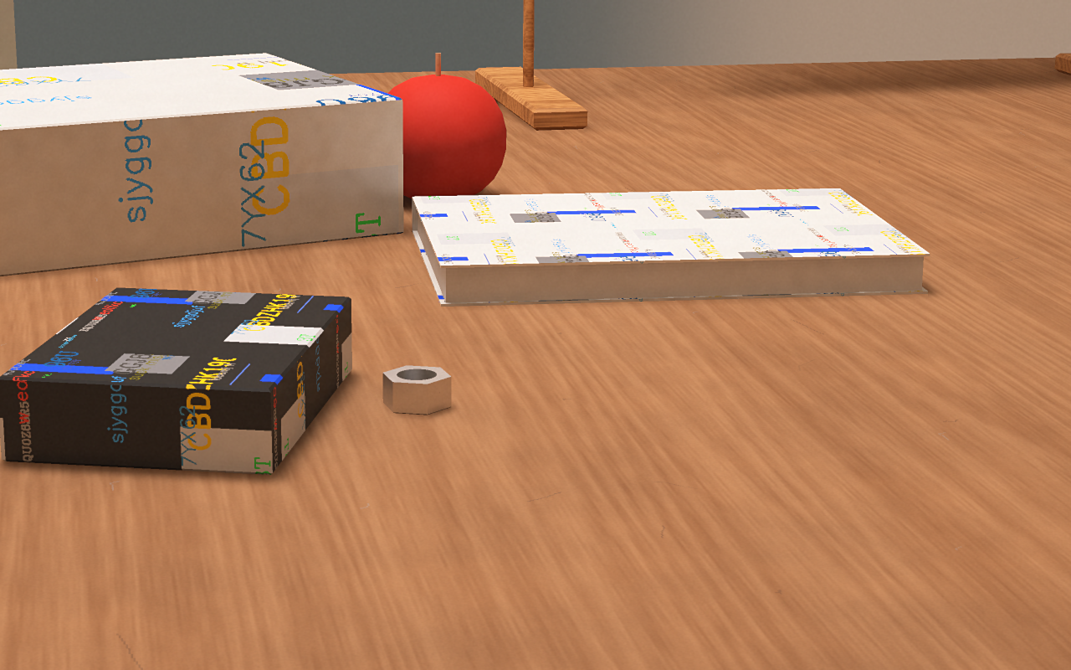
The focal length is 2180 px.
| the book @ 660,247 distance to camera | 0.841 m |
| the nut @ 417,389 distance to camera | 0.680 m |
| the box @ 178,381 distance to camera | 0.625 m |
| point 69,414 distance to camera | 0.628 m |
| point 776,105 distance to camera | 1.276 m |
| point 808,216 distance to camera | 0.899 m |
